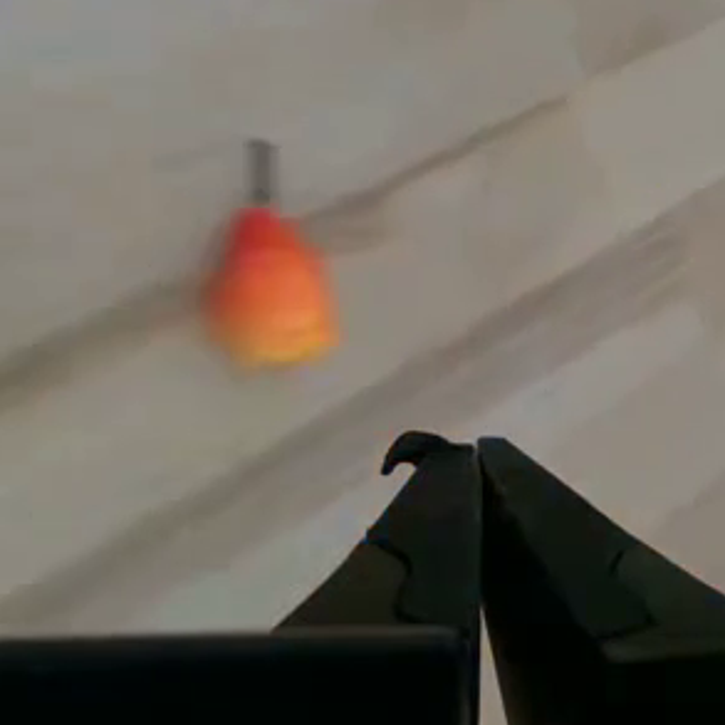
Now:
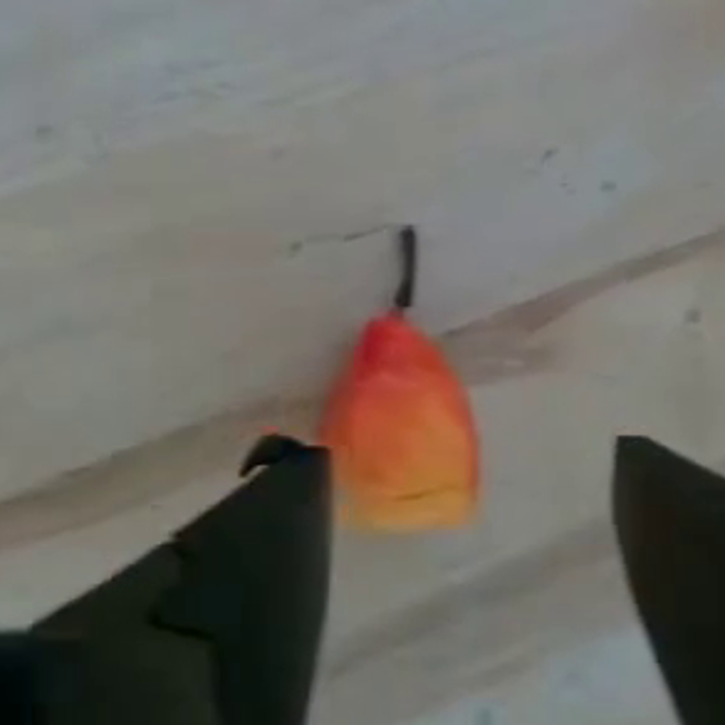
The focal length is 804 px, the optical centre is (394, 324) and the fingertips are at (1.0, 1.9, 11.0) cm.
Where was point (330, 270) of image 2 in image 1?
[203, 179]
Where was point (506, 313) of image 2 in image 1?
[346, 198]
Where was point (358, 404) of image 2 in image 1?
[238, 274]
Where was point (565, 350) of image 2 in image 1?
[392, 225]
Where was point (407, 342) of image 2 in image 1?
[272, 224]
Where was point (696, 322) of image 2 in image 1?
[485, 196]
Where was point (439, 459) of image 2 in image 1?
[304, 310]
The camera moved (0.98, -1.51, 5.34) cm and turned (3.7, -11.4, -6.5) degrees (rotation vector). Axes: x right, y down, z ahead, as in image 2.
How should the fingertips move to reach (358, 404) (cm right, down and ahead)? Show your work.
In image 1: (238, 274)
Lens distortion: small
Without the rotation = (238, 274) rotated by (-3.7, 11.4, 6.5) degrees = (403, 318)
Parallax in y = 318 - 404 = -86 px
Pixels from centre = 318 - 324 = -6 px
Depth = (focal length * move down - pixels from centre * move ahead) / parallax = (804 * (-1.51) - (-6) * 5.34) / (-86) = (-1214.04 - (-32.04)) / (-86) = -1182 / (-86) = 13.7 cm
Right of the camera = (x - centre x) * depth / focal length = (358 - 394) * 13.7 / 804 = -0.6 cm
Down from the camera = (y - centre y) * depth / focal length = (404 - 324) * 13.7 / 804 = 1.4 cm
Offset = (right, down, depth) - fingertips = (-0.6, 1.4, 13.7) - (1.0, 1.9, 11.0) = (-1.6, -0.5, 2.7) cm
Between the fingers? no
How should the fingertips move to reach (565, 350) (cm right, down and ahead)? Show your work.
In image 1: (392, 225)
Lens distortion: small
Without the rotation = (392, 225) rotated by (-3.7, 11.4, 6.5) degrees = (562, 286)
Parallax in y = 286 - 350 = -64 px
Pixels from centre = 286 - 324 = -38 px
Depth = (focal length * move down - pixels from centre * move ahead) / parallax = (804 * (-1.51) - (-38) * 5.34) / (-64) = (-1214.04 - (-202.92)) / (-64) = -1011.12 / (-64) = 15.8 cm
Right of the camera = (x - centre x) * depth / focal length = (565 - 394) * 15.8 / 804 = 3.4 cm
Down from the camera = (y - centre y) * depth / focal length = (350 - 324) * 15.8 / 804 = 0.5 cm
Offset = (right, down, depth) - fingertips = (3.4, 0.5, 15.8) - (1.0, 1.9, 11.0) = (2.4, -1.4, 4.8) cm
Between the fingers? no
